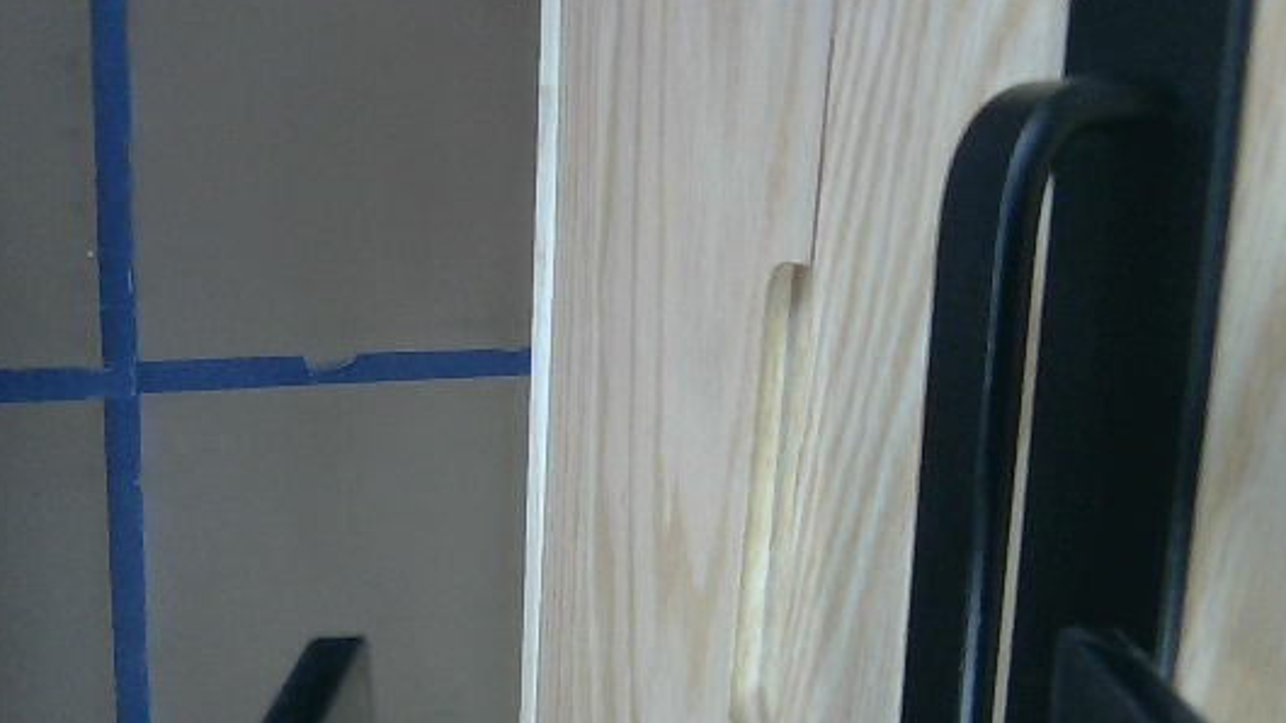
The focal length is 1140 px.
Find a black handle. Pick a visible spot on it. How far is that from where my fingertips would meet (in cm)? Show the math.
Where the fingertips would meet: pixel (710, 667), depth ≈ 15.9 cm
Black handle: pixel (1129, 139), depth ≈ 16.4 cm
Forward = object depth - fingertip depth = 16.4 - 15.9 = 0.5 cm
Right of the fingertips ≈ 6.1 cm
Down from the fingertips ≈ -7.5 cm
Total distance = √(forward² + right² + down²) = √(0.5² + 6.1² + (-7.5)²) = 9.7 cm
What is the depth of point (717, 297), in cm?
27.9
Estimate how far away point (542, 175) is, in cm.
37.6
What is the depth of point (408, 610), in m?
0.395
